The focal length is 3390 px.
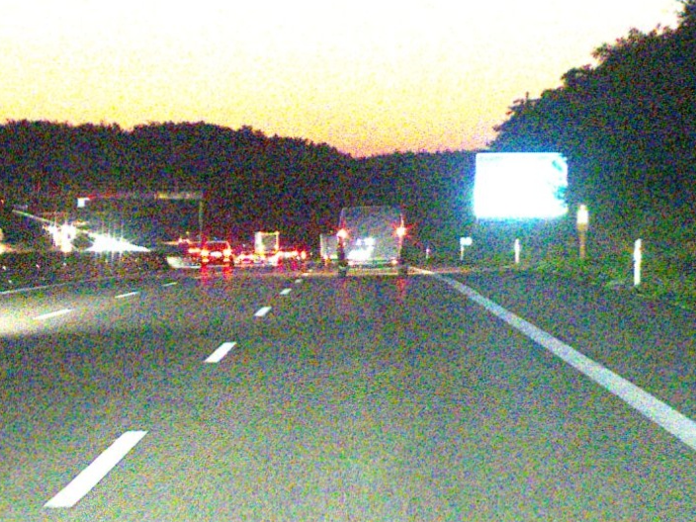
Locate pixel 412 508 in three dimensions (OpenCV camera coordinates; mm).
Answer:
(341, 1286, 17713)

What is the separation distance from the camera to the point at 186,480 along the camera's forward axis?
63.7 ft

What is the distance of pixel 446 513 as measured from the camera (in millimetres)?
17293

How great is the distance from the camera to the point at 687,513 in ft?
57.2

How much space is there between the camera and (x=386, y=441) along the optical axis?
22838 millimetres

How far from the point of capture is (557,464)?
20.7m

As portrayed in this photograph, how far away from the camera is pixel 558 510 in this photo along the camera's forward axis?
17630 mm

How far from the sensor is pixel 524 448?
2224 cm

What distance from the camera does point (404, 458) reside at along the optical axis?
69.4 feet

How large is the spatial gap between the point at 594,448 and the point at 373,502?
4346mm

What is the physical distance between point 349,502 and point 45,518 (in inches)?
70.7

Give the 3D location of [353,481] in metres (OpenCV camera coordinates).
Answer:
(0.03, 1.26, 19.42)

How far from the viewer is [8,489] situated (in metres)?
18.7

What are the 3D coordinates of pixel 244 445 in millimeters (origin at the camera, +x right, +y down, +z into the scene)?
(-690, 1220, 22590)
